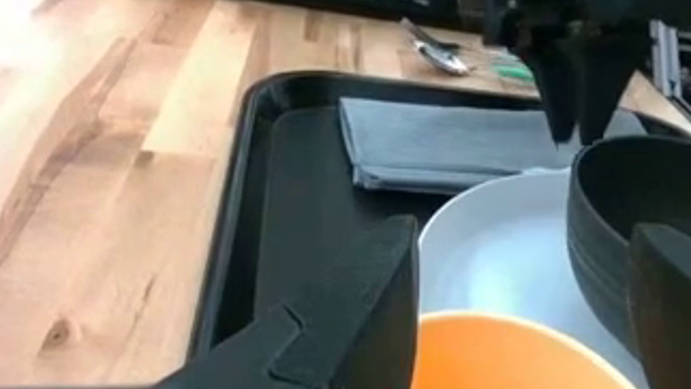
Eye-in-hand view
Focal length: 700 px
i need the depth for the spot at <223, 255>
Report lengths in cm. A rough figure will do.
35
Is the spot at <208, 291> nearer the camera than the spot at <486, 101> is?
Yes.
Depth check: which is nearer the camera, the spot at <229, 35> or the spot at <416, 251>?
spot at <416, 251>
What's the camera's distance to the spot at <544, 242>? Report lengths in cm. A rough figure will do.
39
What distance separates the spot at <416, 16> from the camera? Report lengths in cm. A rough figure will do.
75
